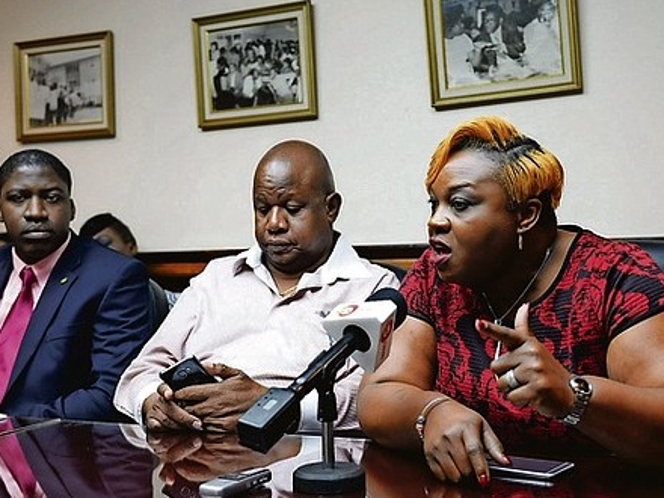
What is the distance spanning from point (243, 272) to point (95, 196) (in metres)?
1.73

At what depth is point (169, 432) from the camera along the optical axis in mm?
1959

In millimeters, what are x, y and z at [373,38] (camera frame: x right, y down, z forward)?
(161, -814, 3568)

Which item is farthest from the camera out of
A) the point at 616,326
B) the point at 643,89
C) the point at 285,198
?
the point at 643,89

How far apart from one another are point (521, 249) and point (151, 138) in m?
2.59

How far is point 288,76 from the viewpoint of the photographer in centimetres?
371

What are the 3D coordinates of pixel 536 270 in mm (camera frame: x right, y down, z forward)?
(390, 42, 1769)

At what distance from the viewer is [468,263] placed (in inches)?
67.7

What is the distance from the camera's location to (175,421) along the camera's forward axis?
2003 mm

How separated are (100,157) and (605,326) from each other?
300cm

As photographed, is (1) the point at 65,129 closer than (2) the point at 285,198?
No

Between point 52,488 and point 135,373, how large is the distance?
100 cm

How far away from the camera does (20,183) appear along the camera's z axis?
9.37 ft

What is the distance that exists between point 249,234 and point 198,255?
24cm

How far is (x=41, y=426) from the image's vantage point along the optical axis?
1997mm

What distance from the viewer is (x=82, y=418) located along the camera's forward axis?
250cm

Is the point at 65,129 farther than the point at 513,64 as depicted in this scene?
Yes

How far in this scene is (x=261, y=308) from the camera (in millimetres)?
2542

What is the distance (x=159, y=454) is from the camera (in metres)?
1.70

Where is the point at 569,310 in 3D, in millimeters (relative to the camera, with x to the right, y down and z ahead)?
(427, 110, 1670)

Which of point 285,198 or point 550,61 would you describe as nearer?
point 285,198

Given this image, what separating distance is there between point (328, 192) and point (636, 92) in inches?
48.5

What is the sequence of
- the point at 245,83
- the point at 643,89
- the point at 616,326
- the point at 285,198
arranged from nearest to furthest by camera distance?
1. the point at 616,326
2. the point at 285,198
3. the point at 643,89
4. the point at 245,83
